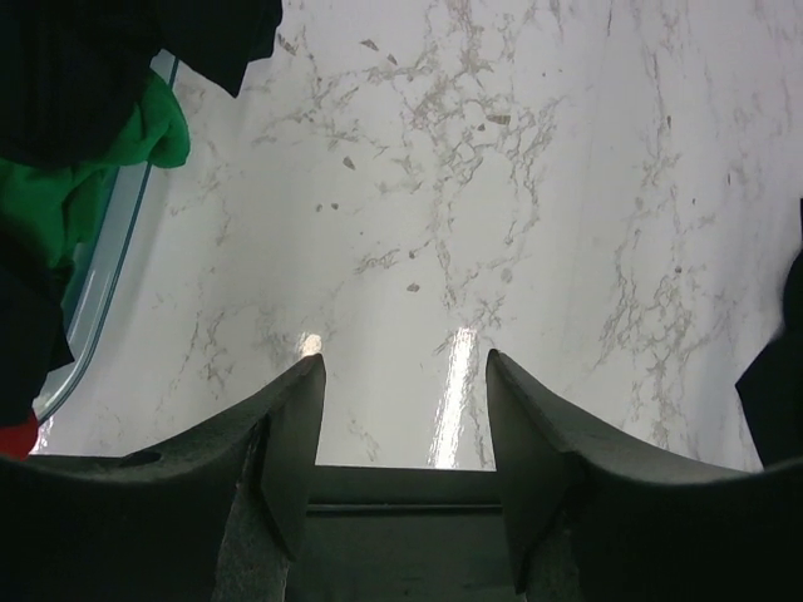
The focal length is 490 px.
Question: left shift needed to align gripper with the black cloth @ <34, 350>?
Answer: yes

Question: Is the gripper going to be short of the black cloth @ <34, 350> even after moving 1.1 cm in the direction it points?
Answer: yes

